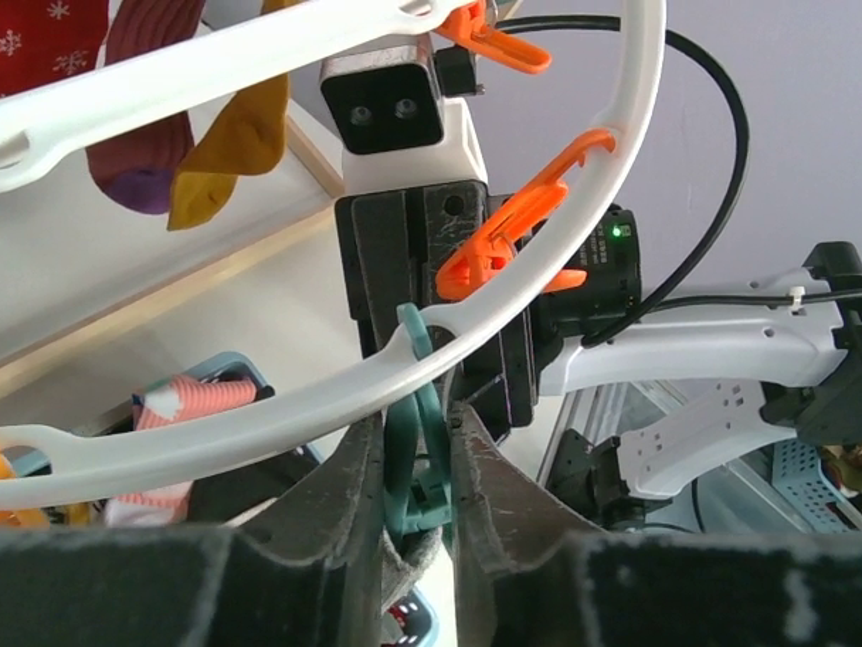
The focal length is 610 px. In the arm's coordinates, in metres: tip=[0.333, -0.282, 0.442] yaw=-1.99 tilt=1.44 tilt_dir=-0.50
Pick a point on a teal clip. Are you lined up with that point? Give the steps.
Teal clip: pixel (414, 454)
Spot straight below the gripper: (150, 615)
Offset right in the picture ≈ -0.009 m, ignoring height (the point only appears right of the landing spot because of the viewpoint)
Offset up in the picture ≈ -0.016 m, ignoring height (the point only appears above the landing spot because of the viewpoint)
Picture right, in the arm's axes = (cos(yaw), sin(yaw)) = (cos(-1.99), sin(-1.99)) = (-0.407, -0.913)
Picture up, in the arm's axes = (-sin(yaw), cos(yaw)) = (0.913, -0.407)
Move = offset right · picture right + offset up · picture up = -0.009 · (-0.407, -0.913) + (-0.016) · (0.913, -0.407) = (-0.011, 0.015) m
Goal = tip + move = (0.333, -0.282) + (-0.011, 0.015) = (0.322, -0.267) m
Distance to move = √((-0.011)² + 0.015²) = 0.019 m
Lined up (within 0.02 m)? 0.019 < 0.02, so yes
